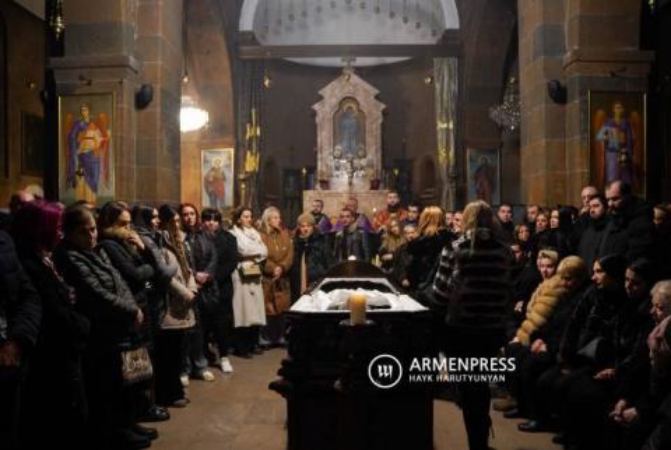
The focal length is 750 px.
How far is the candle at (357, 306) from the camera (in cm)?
343.8
